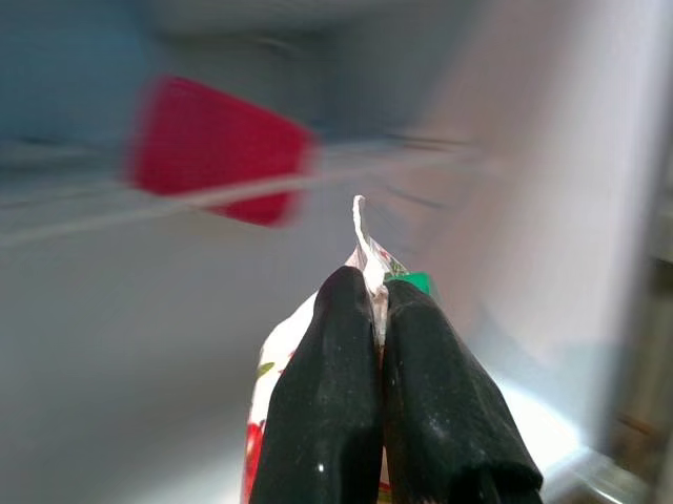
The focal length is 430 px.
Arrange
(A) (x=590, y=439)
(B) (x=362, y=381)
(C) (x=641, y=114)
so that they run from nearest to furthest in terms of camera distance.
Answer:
(B) (x=362, y=381), (C) (x=641, y=114), (A) (x=590, y=439)

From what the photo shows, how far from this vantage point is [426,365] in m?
0.06

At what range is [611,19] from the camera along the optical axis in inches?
8.07

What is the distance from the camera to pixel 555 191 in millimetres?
253

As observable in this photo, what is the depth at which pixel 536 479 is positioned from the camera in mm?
57

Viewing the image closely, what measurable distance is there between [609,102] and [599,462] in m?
0.23

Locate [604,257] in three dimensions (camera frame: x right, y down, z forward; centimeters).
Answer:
(14.8, 0.4, 23.7)

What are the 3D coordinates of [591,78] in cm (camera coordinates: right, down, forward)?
(13.0, -9.0, 21.9)

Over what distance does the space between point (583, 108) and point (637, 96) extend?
0.03 meters

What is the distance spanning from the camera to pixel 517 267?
294 mm

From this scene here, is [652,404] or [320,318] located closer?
[320,318]

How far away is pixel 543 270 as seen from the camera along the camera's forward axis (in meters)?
0.28

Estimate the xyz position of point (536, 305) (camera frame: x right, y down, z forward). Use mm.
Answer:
(133, 36, 287)

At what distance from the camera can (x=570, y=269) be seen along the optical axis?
10.14 inches

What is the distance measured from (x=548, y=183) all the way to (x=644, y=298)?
8.4 cm

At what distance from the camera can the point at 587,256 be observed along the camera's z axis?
0.25 m

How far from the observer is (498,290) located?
0.32 meters

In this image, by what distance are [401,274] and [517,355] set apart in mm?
257

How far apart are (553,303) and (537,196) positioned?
71mm

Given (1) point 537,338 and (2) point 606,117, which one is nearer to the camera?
(2) point 606,117

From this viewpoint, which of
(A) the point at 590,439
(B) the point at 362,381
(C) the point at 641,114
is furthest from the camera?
(A) the point at 590,439

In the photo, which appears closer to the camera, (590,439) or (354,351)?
(354,351)

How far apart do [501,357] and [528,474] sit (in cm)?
29.6
